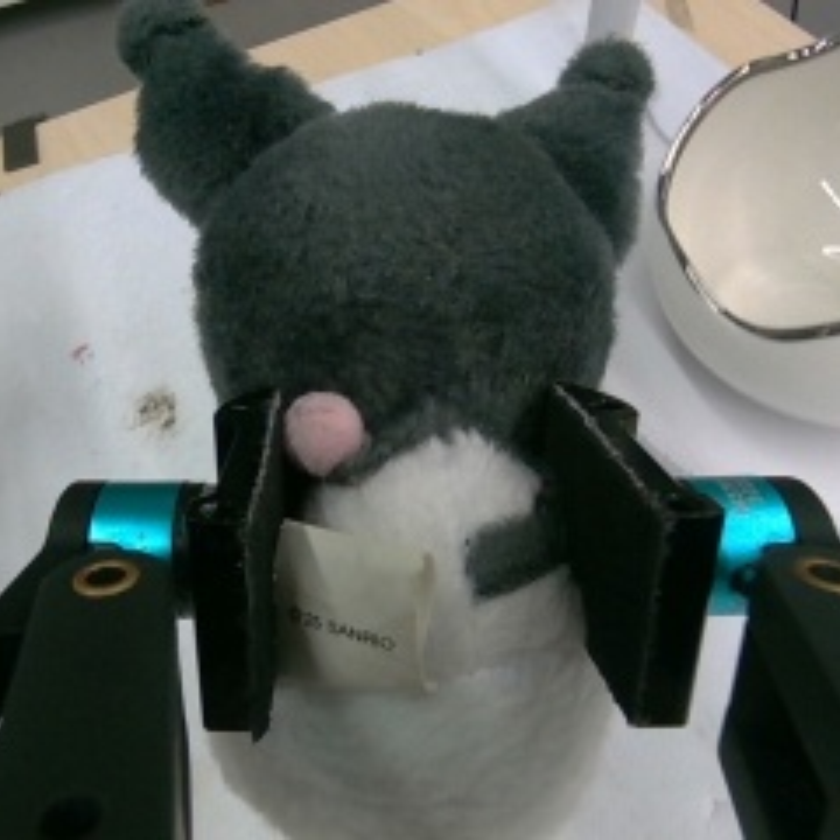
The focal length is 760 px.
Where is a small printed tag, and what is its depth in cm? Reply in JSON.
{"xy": [351, 593], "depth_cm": 8.3}
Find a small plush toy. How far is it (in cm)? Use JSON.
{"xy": [414, 229], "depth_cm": 9.6}
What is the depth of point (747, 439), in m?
0.262
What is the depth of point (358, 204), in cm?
9.7
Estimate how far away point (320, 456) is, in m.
0.094
